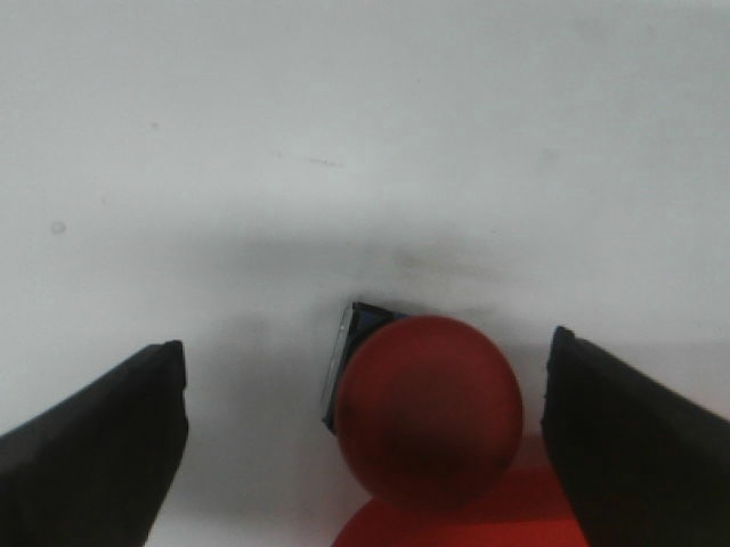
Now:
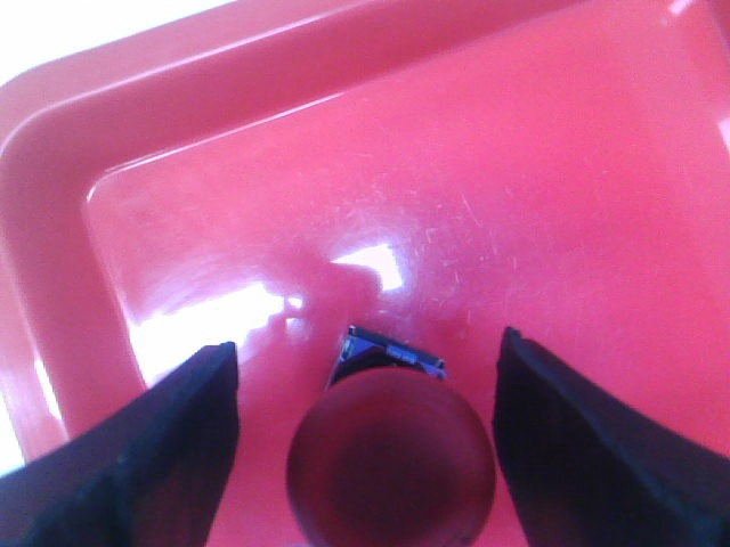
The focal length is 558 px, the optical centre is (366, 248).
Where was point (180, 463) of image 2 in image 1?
on the gripper
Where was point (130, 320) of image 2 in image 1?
out of view
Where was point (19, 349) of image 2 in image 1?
out of view
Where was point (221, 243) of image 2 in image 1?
out of view
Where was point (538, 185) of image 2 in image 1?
out of view
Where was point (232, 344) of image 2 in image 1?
on the gripper
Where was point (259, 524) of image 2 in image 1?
out of view
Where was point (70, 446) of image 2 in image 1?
on the gripper
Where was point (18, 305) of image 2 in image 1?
out of view
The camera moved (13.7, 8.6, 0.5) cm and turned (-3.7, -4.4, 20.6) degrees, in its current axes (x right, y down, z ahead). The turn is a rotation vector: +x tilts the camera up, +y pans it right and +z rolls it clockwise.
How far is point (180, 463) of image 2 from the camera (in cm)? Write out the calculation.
Same point in image 1: it moves with the camera, so can't triangulate
Estimated depth ≈ 8.9 cm
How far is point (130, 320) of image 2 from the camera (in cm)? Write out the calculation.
Same point in image 1: out of view, so can't triangulate
Estimated depth ≈ 17.5 cm
